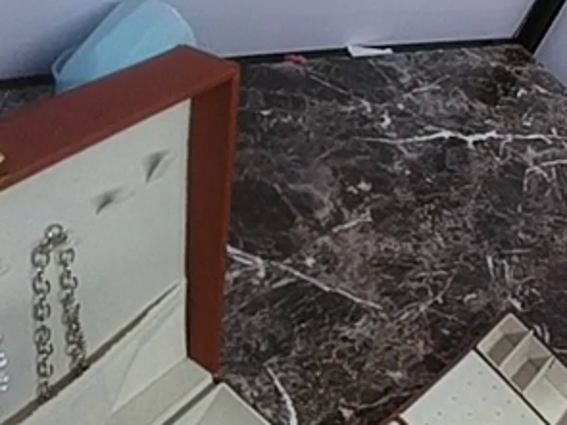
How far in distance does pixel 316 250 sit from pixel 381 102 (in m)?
0.232

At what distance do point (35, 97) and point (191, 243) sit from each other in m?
0.286

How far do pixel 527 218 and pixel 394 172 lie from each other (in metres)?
0.143

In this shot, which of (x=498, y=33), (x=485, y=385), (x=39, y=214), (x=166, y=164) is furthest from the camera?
(x=498, y=33)

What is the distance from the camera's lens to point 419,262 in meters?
0.523

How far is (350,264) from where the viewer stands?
497 mm

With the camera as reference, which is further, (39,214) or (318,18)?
(318,18)

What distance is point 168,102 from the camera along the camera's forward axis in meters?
0.207

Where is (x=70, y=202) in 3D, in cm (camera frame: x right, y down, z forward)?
(-7.1, -0.2, 21.3)

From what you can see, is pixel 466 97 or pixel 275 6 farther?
pixel 466 97

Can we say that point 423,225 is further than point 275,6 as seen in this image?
No

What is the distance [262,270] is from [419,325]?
0.124 meters

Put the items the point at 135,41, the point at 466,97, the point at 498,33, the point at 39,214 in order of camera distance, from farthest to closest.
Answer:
the point at 498,33 > the point at 466,97 > the point at 135,41 > the point at 39,214

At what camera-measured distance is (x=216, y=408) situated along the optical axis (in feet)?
1.106

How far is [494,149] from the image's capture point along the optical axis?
67.6cm

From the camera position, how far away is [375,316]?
471mm

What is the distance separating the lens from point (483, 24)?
2.857ft

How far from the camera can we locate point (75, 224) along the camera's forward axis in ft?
0.723

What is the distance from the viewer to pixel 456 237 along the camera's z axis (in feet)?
1.832

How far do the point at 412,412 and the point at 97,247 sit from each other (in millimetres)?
247

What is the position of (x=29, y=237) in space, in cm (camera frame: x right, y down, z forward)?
(-8.2, 0.9, 20.3)

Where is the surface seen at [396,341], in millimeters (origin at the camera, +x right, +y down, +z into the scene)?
(81, 92, 462)

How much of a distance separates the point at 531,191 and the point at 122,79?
1.752 feet
